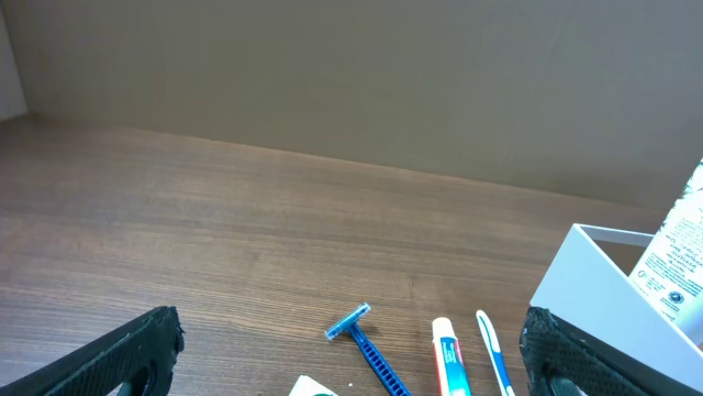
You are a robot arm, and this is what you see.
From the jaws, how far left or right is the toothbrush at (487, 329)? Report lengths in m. Right: 0.120 m.
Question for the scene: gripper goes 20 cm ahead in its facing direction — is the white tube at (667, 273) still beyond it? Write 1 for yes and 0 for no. 0
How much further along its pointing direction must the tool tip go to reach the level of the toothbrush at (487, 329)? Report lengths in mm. 163 mm.
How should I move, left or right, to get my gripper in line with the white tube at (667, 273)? Right.
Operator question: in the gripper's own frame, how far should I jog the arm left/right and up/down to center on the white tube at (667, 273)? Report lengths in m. Right: 0.214 m, down: 0.079 m.
